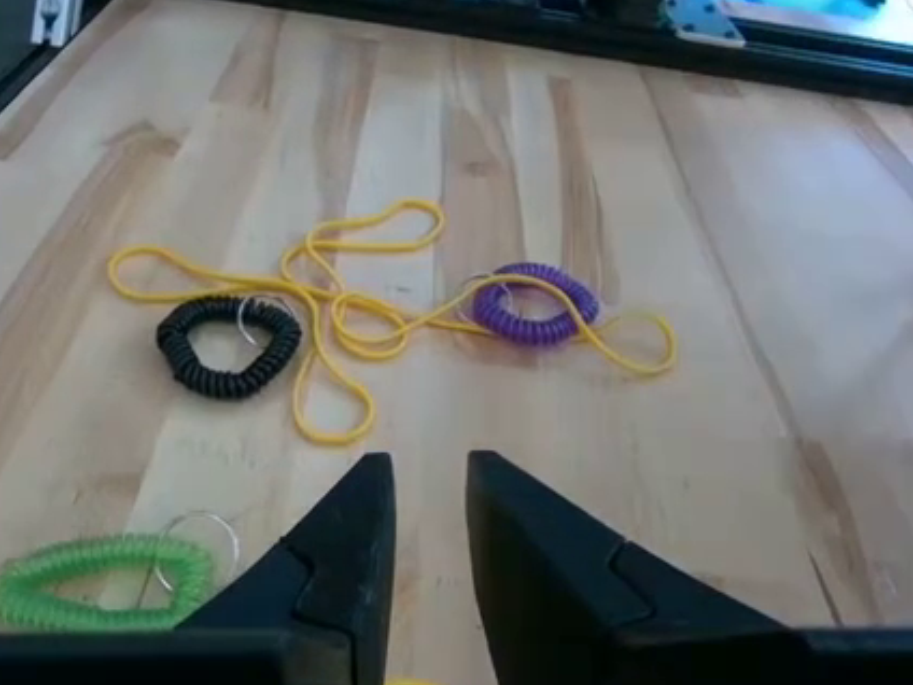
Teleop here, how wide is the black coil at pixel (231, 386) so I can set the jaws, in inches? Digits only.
2
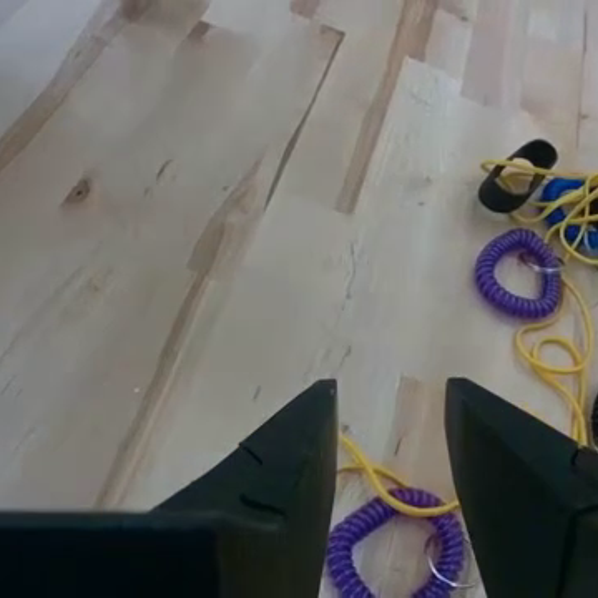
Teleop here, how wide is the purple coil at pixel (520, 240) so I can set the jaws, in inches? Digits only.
2
